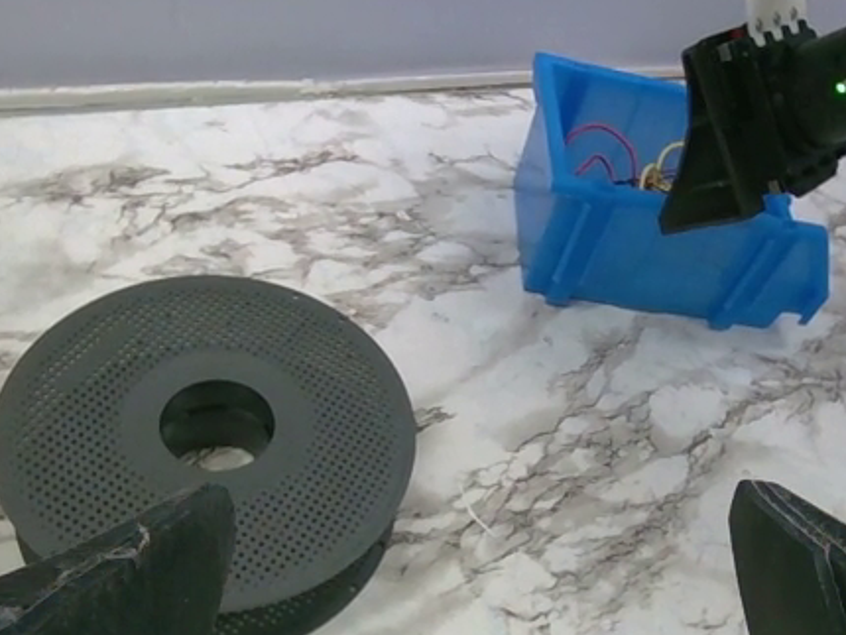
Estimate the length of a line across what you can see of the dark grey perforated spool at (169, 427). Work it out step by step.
Real span ≈ 20.0 cm
Edges: (27, 351), (384, 542)
Span in the image = √((384 - 27)² + (542 - 351)²) = 405 px
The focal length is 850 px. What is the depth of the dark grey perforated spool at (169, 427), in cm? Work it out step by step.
Distance = focal length × real span / span in the image = 850 × 20.0 / 405 = 42.0 cm
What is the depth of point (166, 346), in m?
0.442
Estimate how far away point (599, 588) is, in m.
0.503
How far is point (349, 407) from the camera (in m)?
0.450
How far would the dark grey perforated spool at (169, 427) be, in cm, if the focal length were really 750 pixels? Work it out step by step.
Distance = focal length × real span / span in the image = 750 × 20.0 / 405 = 37.0 cm
